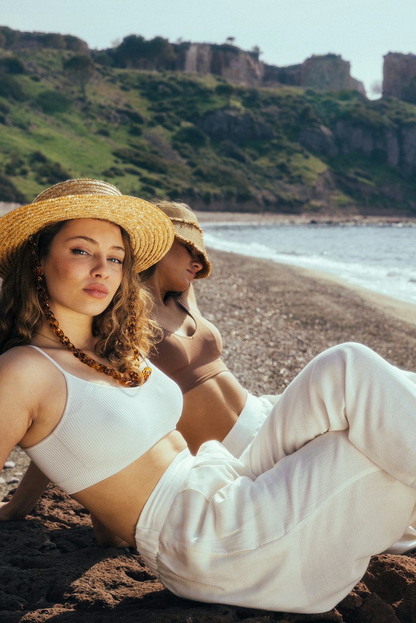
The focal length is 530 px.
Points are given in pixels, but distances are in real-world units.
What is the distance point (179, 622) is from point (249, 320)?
24.5ft

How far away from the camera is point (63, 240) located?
82.1 inches

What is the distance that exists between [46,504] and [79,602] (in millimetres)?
1032

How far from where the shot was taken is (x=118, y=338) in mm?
2307

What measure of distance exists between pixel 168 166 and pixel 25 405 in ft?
231

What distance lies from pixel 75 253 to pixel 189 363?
1.09m

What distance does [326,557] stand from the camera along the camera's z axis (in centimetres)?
174

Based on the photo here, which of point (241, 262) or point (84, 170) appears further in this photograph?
point (84, 170)

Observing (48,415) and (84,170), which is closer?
(48,415)

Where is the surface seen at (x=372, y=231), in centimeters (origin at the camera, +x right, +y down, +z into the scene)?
(1734, -848, 5566)

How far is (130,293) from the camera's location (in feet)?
8.05

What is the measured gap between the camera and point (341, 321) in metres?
9.65

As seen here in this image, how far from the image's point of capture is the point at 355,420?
5.69ft

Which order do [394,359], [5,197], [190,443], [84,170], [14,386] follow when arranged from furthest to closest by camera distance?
[84,170]
[5,197]
[394,359]
[190,443]
[14,386]

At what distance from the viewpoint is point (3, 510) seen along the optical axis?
2.66 metres

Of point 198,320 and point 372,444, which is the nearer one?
point 372,444

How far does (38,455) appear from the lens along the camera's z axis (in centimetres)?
183

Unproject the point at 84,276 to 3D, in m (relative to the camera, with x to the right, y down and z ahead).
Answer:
(-0.48, -0.14, 2.06)

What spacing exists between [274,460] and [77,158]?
204ft

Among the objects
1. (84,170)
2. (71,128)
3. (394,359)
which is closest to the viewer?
(394,359)

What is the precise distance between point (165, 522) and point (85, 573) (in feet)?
1.78

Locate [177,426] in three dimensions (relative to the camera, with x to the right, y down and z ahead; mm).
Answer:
(-169, 644, 2955)

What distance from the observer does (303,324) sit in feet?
29.9
